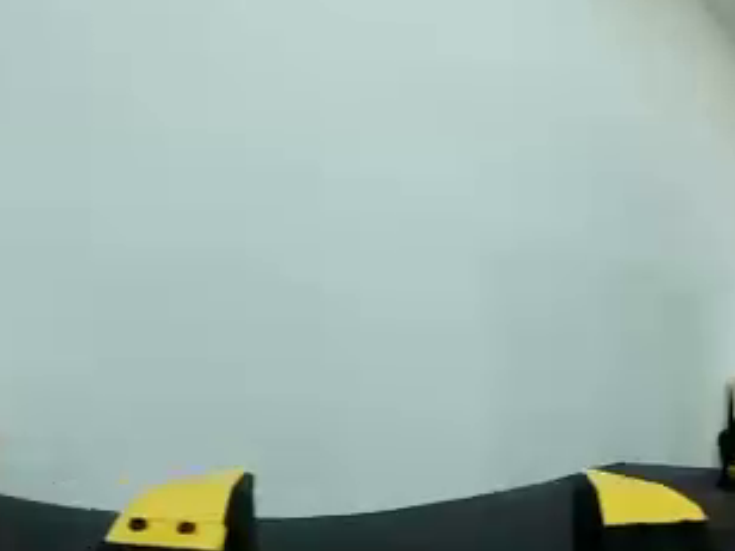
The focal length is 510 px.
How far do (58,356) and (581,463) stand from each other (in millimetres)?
798

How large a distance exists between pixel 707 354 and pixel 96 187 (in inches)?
51.96

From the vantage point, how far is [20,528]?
33.7 cm

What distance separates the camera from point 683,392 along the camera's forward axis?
38.29 inches

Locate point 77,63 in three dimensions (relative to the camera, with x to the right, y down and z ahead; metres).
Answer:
(-0.342, -0.240, 0.478)

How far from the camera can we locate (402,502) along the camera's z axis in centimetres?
61.0

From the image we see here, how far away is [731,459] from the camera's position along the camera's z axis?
566 millimetres

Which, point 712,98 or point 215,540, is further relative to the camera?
point 712,98

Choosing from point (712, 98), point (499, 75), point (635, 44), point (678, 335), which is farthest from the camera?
point (712, 98)

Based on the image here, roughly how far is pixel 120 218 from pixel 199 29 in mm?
258

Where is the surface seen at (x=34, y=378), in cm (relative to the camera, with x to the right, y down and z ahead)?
(-34.5, 10.8, 43.1)

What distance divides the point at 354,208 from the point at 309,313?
5.72 inches

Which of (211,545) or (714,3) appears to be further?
(714,3)

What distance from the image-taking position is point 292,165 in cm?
59.8

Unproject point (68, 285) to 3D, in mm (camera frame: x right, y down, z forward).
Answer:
(-313, 13, 461)

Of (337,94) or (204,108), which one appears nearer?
(204,108)

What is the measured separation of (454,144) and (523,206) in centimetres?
15.7

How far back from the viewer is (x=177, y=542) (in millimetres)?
76

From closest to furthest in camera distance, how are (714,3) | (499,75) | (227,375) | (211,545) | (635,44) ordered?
(211,545)
(227,375)
(499,75)
(635,44)
(714,3)

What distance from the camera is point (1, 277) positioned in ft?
1.389

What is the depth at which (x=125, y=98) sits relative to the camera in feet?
1.660

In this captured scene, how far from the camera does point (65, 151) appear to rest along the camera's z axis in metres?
0.468

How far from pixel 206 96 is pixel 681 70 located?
1404mm
